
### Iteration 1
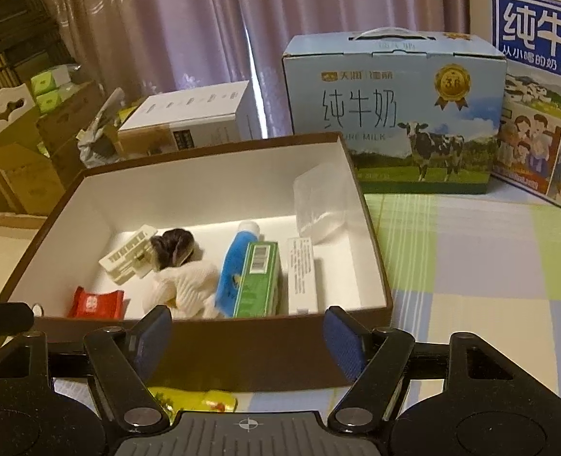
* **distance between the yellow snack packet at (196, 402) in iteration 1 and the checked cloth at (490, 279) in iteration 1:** 33cm.
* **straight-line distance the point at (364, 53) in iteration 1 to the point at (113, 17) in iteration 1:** 147cm.

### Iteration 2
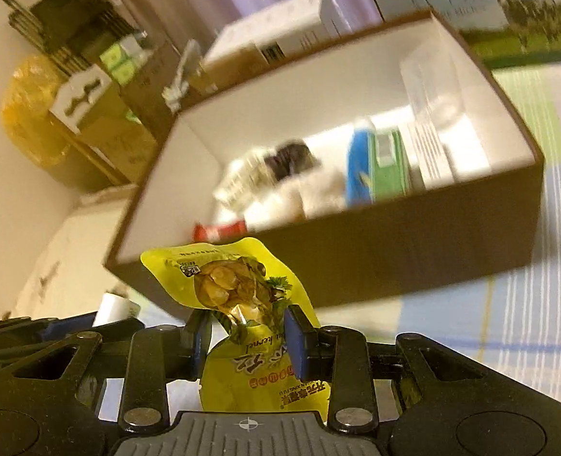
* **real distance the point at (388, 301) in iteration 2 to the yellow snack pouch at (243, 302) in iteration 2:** 18cm.
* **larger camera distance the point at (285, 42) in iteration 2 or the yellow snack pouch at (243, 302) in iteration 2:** The point at (285, 42) in iteration 2.
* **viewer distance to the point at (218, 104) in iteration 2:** 43cm.
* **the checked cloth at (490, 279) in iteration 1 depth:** 35cm.
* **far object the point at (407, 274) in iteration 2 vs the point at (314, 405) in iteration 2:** The point at (407, 274) in iteration 2.
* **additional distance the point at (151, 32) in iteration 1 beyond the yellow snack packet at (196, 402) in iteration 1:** 104cm.
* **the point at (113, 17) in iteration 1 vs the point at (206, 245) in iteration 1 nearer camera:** The point at (206, 245) in iteration 1.
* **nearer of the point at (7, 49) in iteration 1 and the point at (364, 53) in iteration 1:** The point at (364, 53) in iteration 1.
